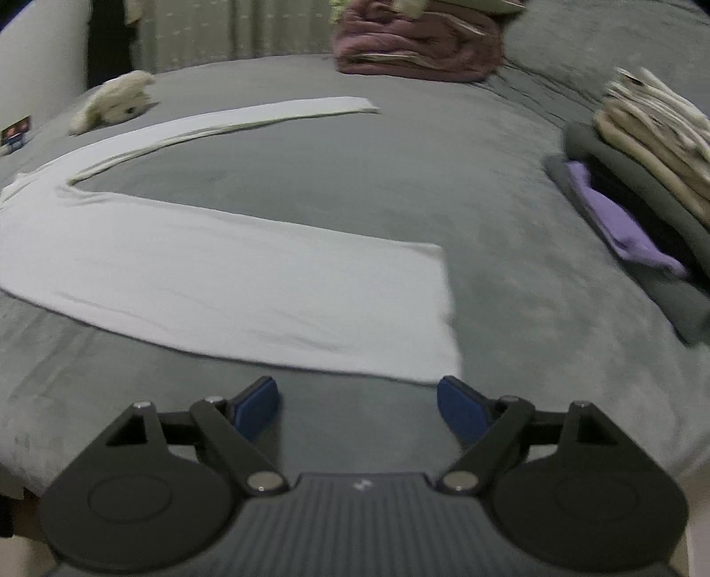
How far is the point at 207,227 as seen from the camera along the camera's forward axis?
236mm

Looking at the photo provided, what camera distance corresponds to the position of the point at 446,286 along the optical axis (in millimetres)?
209

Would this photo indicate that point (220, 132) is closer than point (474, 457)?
No

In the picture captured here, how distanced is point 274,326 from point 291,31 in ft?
8.811

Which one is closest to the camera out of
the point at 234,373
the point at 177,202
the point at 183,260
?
the point at 234,373

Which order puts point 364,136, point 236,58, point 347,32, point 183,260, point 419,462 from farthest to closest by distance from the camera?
1. point 236,58
2. point 347,32
3. point 364,136
4. point 183,260
5. point 419,462

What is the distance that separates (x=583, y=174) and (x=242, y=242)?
36.9 centimetres

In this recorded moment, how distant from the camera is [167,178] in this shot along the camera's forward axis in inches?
12.07

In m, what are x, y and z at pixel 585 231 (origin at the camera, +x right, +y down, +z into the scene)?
(0.239, -0.079, 0.288)

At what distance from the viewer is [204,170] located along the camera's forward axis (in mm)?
318

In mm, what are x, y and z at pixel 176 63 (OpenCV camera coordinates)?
(-1486, -1947, 1802)

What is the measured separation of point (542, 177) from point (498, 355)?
0.322 m

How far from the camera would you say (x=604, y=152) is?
26.0cm

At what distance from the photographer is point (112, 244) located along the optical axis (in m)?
0.219

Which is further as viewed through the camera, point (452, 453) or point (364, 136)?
point (364, 136)

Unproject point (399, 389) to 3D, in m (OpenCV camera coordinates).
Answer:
(0.019, 0.041, 0.158)

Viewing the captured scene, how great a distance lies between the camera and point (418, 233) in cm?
25.0

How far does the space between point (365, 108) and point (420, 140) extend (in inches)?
6.19

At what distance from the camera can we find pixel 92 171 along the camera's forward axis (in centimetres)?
32.8

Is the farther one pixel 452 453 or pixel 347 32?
pixel 347 32

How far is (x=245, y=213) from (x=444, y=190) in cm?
18.9

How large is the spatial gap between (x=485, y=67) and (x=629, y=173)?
2.900 feet

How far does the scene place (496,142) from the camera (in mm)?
439
